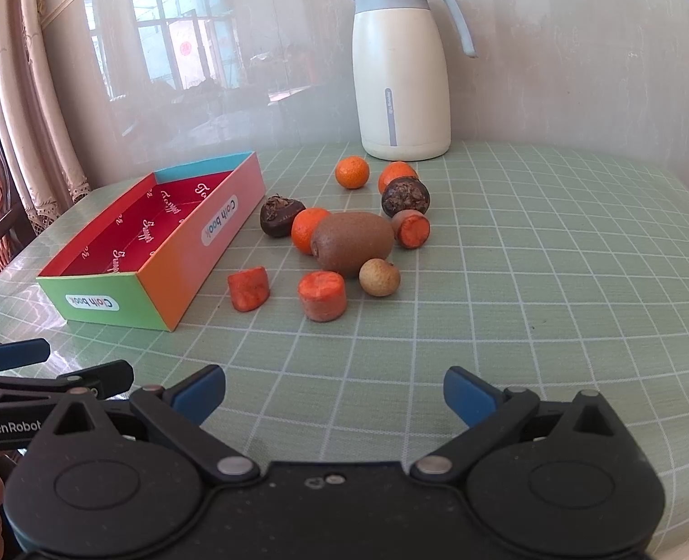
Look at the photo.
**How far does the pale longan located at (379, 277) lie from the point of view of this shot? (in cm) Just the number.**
22.0

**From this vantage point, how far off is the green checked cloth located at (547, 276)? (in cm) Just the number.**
22.7

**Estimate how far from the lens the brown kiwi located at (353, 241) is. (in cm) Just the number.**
23.1

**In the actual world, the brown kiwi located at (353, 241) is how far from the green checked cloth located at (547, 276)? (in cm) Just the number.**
15.2

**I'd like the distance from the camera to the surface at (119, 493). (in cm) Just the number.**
3.9

